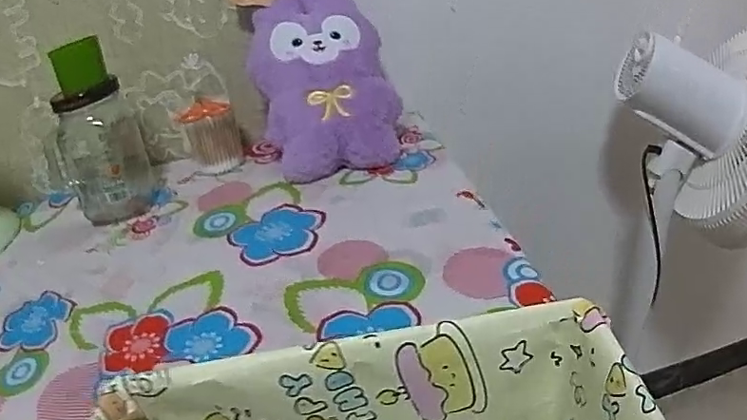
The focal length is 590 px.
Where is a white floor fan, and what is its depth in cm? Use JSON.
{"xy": [745, 114], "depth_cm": 52.2}
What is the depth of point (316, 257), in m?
0.45
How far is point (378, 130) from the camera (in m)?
0.55
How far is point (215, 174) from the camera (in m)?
0.62
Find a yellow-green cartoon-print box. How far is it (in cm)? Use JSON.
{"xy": [534, 385], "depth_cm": 22.6}
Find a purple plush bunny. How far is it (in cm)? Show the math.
Pixel: (334, 105)
Edges: (267, 98), (379, 65)
Size in pixels = √((379 - 267)² + (98 - 65)²) = 117 px
Actual size ≈ 11.7 cm
Depth = focal length · actual size / size in pixels = 590 · 11.7 / 117 = 59.0 cm
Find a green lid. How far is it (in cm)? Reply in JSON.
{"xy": [80, 63], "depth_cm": 49.0}
